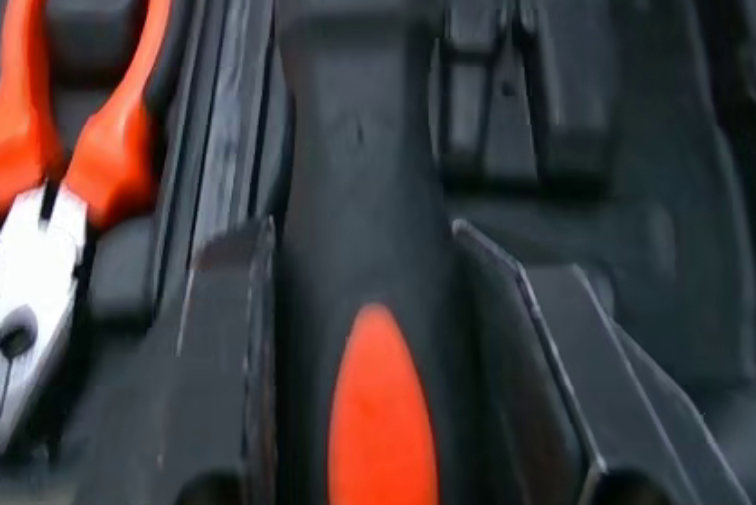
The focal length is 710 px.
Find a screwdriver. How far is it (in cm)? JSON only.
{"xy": [373, 476], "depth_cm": 6.7}
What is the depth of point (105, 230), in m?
0.13
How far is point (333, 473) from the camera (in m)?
0.07
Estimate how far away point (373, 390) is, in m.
0.07
